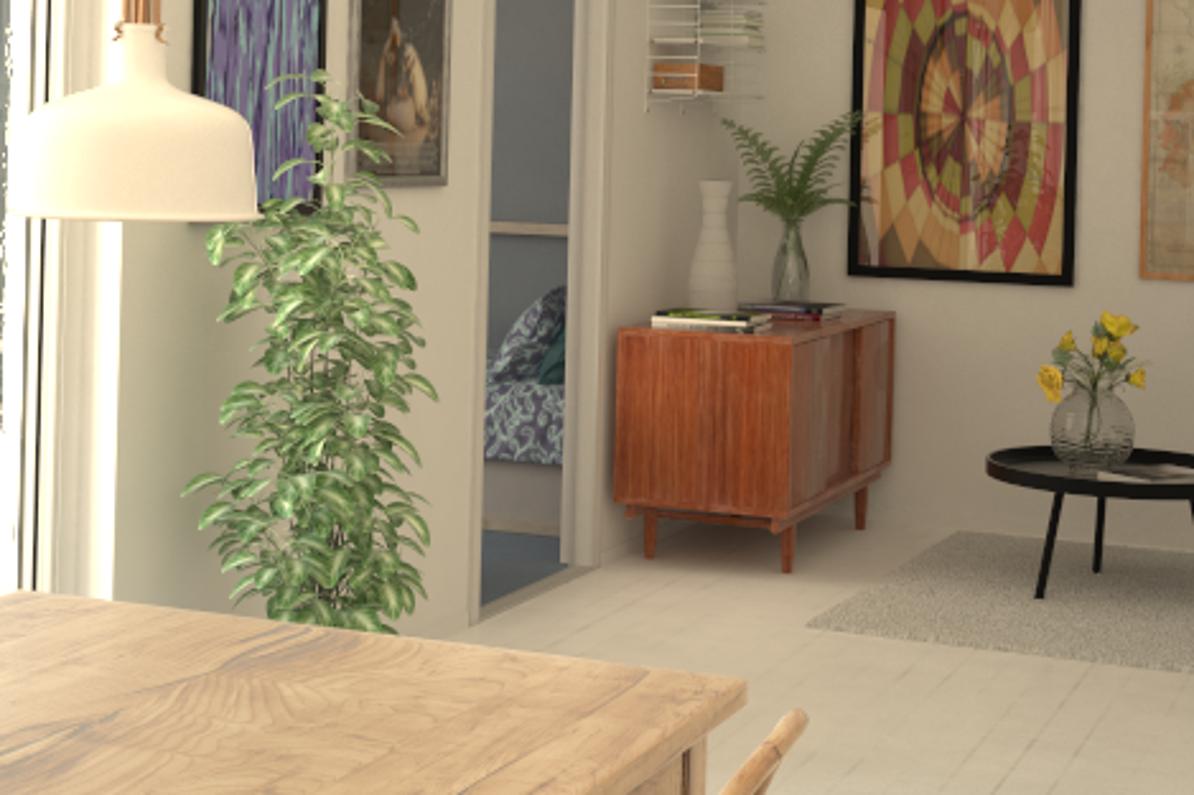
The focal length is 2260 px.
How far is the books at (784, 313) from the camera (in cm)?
743.9
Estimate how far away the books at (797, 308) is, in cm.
743.9
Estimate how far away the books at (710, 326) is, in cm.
687.6
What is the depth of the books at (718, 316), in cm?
687.5
